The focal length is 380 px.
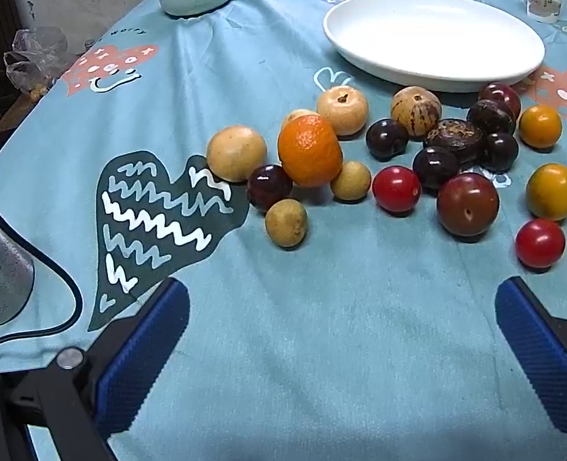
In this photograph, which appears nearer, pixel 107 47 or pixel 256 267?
pixel 256 267

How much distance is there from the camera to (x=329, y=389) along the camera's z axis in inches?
7.03

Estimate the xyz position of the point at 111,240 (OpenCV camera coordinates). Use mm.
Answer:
(-127, 11, 259)

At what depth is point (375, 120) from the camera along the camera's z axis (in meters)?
0.305

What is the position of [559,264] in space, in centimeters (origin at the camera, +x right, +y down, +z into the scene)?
(17.3, 2.9, 19.4)

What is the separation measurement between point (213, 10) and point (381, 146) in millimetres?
456

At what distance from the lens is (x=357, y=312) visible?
0.203 m

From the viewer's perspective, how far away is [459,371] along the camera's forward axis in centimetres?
16.9

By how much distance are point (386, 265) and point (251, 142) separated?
13.1cm

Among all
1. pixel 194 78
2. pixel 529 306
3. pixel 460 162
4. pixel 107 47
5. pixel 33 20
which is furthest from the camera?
pixel 33 20

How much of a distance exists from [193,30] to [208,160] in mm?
317

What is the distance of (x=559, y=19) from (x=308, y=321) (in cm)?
58.6

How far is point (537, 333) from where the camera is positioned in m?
0.078

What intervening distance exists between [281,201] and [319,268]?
49mm

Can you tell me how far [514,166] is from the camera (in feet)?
0.824

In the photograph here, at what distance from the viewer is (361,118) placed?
0.941 ft

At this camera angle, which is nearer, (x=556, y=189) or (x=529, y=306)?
(x=529, y=306)

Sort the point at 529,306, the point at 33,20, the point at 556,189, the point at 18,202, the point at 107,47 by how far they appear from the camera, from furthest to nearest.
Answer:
the point at 33,20
the point at 107,47
the point at 18,202
the point at 556,189
the point at 529,306

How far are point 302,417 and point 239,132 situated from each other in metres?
0.197

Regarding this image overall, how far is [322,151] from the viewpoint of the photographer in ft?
0.748

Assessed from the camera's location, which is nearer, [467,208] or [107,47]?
[467,208]

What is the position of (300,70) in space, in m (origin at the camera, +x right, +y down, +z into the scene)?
(0.015, -0.169, 0.374)

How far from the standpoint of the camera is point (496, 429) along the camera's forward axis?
0.474 feet
